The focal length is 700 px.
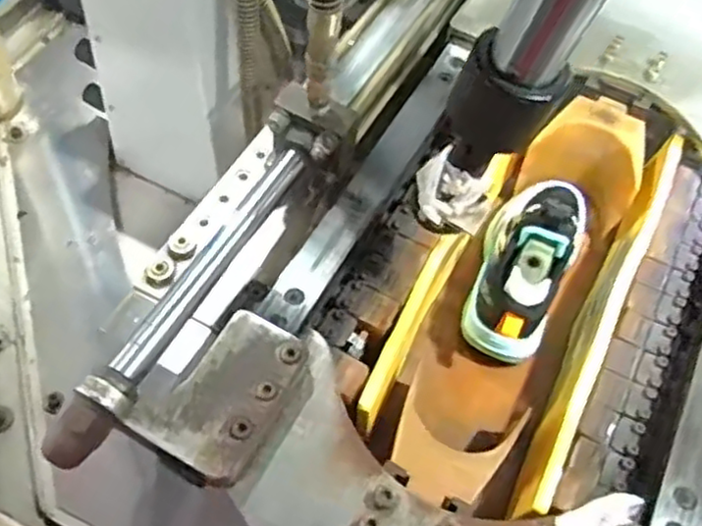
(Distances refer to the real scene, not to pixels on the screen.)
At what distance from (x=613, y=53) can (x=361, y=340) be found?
0.399m

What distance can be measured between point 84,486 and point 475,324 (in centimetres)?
42.0

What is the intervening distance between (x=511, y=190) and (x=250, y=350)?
358mm

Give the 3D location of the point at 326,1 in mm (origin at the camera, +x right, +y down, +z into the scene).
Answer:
(-16, -175, 466)

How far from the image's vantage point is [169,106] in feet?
2.833

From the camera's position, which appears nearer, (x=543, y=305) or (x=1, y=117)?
(x=543, y=305)

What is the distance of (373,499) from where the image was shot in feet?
1.465

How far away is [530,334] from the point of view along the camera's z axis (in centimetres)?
61.0

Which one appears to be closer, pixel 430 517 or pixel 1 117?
pixel 430 517

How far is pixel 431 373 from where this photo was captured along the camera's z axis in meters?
0.624

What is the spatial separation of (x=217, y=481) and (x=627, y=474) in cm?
28.4

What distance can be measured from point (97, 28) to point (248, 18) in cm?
18.9

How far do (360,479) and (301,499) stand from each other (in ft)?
0.133

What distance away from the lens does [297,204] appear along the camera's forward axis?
0.605 metres

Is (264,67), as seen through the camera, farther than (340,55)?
Yes

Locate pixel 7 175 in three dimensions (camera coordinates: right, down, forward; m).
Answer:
(-0.440, -0.112, 0.883)

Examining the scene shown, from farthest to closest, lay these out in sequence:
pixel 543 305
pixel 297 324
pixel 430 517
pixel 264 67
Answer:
1. pixel 264 67
2. pixel 543 305
3. pixel 297 324
4. pixel 430 517

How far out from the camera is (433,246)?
0.596 meters

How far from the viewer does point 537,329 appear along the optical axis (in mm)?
616

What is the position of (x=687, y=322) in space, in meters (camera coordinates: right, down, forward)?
(0.272, 0.048, 0.568)

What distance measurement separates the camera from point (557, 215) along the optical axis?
583 mm

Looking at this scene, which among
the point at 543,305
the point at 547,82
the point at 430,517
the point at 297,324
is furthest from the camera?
the point at 543,305

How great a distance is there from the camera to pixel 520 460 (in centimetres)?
58.8
